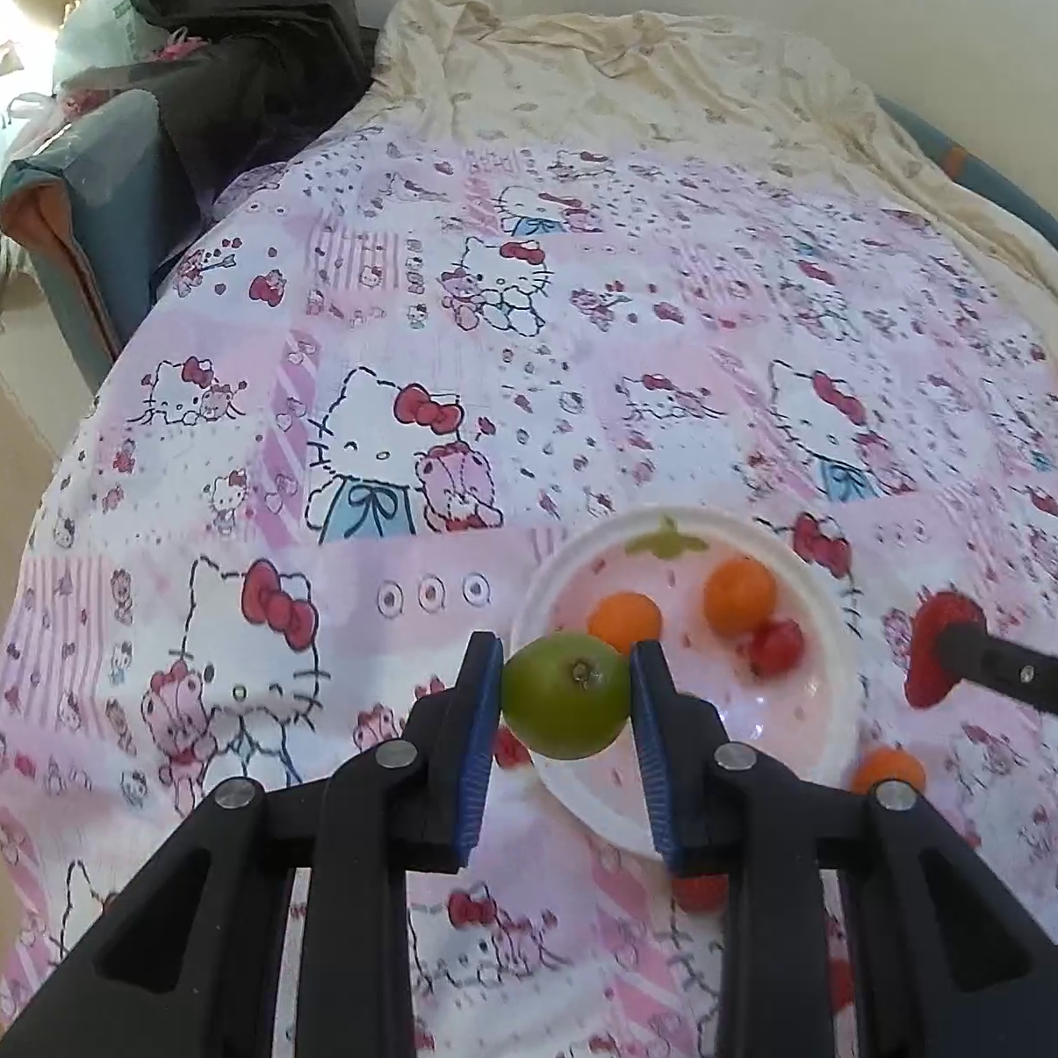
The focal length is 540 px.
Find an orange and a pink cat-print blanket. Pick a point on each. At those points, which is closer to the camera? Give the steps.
Orange: at (625, 616), depth ≈ 25.6 cm
Pink cat-print blanket: at (420, 363), depth ≈ 34.9 cm
Compare the depths: 25.6 < 34.9
Closer to the camera: orange
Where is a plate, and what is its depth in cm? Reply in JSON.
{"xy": [801, 715], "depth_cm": 27.4}
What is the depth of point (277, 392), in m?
0.29
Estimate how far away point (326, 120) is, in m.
0.68
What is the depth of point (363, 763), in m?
0.07
